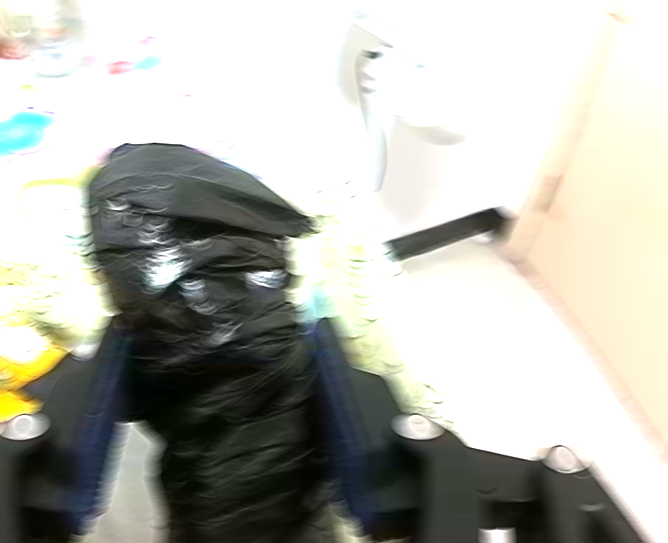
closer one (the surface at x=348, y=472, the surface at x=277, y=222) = The surface at x=348, y=472
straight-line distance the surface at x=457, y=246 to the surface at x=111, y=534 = 52 inches
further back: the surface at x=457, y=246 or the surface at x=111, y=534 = The surface at x=457, y=246
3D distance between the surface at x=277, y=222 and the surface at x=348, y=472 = 2 inches
